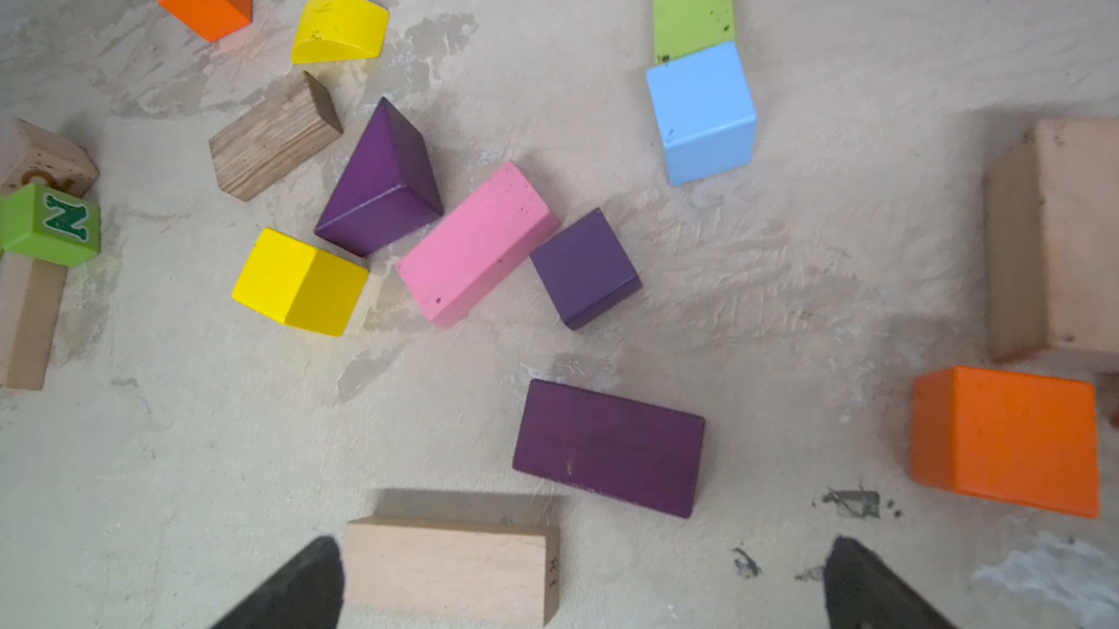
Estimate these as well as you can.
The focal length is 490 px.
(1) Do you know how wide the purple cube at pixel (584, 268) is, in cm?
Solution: About 3.1 cm.
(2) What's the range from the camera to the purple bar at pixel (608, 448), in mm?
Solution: About 160 mm.
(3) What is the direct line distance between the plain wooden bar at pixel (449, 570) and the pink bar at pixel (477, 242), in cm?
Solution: About 10.8 cm.
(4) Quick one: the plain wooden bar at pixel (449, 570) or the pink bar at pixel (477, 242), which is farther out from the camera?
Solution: The pink bar.
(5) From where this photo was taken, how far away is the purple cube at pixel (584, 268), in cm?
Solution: About 17.6 cm.
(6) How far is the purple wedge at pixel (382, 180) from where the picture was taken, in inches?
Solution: About 7.5 in.
